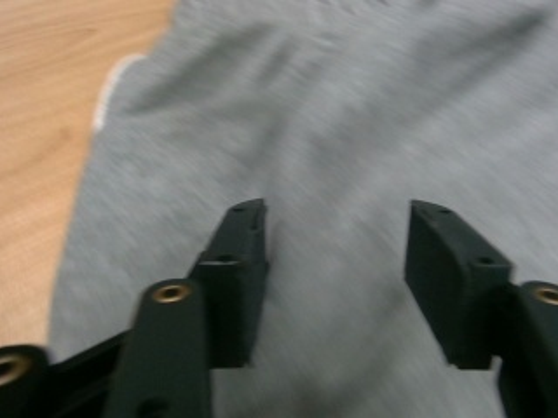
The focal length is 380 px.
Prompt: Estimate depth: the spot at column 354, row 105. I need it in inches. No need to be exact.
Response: about 6 in

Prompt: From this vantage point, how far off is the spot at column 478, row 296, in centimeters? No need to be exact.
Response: about 7 cm

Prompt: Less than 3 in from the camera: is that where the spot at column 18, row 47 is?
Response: no

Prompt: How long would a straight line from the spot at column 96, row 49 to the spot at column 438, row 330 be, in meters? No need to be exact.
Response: about 0.20 m

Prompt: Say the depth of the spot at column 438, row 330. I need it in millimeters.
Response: about 79 mm

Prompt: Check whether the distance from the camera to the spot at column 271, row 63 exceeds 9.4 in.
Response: no

